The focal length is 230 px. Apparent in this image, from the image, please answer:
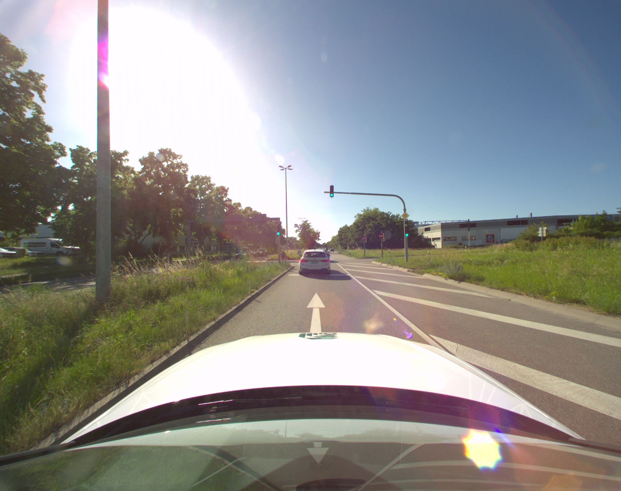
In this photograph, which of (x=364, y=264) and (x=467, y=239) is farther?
(x=467, y=239)

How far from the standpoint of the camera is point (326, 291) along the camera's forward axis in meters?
8.05

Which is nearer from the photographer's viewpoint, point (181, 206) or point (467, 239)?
point (181, 206)

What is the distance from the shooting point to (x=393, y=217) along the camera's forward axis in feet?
239

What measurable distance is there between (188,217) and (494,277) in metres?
37.5

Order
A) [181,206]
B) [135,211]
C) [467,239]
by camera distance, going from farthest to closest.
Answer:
[467,239], [181,206], [135,211]

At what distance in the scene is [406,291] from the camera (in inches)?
316

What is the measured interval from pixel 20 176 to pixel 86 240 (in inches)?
717

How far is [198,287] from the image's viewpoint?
623 cm

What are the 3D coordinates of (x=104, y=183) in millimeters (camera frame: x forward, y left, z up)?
(4937, 4471, 1274)

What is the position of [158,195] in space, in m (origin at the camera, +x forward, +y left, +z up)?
(29.63, 19.98, 6.13)

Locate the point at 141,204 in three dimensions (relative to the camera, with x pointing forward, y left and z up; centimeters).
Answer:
(2561, 1908, 435)

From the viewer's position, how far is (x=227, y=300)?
19.2ft

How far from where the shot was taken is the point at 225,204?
5471cm

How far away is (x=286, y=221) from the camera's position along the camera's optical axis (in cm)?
3696

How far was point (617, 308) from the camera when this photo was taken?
4718mm

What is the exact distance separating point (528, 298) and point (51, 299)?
10.6 metres

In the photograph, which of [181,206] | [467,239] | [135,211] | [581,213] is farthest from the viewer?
[467,239]

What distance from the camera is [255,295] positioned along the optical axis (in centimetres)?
716

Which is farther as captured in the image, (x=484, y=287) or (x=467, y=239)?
(x=467, y=239)

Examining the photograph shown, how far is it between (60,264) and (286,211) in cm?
2658

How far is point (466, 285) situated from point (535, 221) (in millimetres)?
71687

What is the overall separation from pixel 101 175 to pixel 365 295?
7.33 meters
